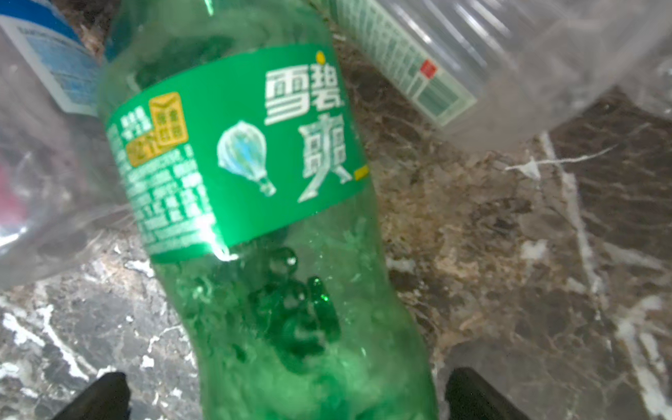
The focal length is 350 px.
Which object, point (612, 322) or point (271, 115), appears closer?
point (271, 115)

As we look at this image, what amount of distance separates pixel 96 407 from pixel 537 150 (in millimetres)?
147

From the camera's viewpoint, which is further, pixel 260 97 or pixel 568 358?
pixel 568 358

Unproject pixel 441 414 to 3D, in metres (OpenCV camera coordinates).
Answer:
(0.037, 0.070, 0.138)

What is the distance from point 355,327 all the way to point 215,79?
0.05 meters

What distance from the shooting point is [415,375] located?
0.08 metres

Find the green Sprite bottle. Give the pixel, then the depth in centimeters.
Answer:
(249,185), 6.2 centimeters

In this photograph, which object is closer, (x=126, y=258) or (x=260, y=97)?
(x=260, y=97)

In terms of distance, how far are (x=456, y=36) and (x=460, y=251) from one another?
79 millimetres

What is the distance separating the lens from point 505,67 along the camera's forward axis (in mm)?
66

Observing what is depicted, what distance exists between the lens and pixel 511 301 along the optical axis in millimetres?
133

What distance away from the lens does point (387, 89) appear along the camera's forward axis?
120 millimetres

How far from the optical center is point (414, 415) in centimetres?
7.9

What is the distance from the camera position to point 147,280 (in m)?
0.13

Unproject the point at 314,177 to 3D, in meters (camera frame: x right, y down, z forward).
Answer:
(-0.005, -0.006, 0.067)

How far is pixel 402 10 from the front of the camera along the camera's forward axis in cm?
7.0

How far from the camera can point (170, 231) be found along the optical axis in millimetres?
66

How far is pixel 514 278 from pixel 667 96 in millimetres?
68
